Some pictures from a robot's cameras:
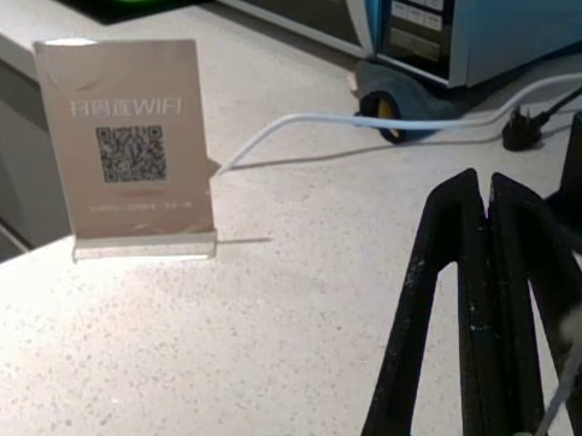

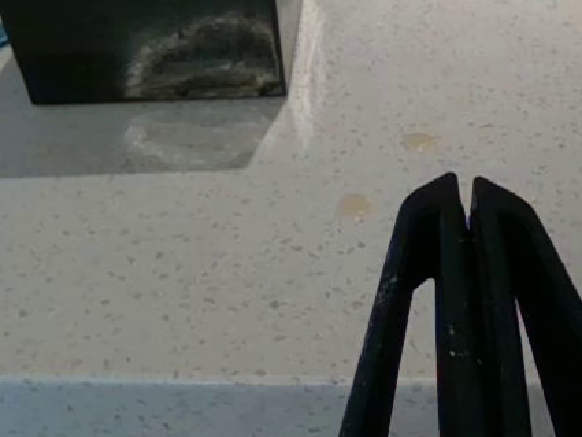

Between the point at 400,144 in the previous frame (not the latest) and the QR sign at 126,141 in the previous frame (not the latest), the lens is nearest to the QR sign at 126,141 in the previous frame (not the latest).
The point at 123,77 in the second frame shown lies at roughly 16 inches from the camera.
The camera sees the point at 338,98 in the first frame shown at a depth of 32 inches.
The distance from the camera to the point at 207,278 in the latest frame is 13 inches.
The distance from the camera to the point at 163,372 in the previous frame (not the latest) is 20 inches.
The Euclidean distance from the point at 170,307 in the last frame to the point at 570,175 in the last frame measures 7 inches.
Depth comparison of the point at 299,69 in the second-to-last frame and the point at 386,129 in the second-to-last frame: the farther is the point at 299,69 in the second-to-last frame.
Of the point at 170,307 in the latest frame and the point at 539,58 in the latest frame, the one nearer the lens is the point at 170,307 in the latest frame.
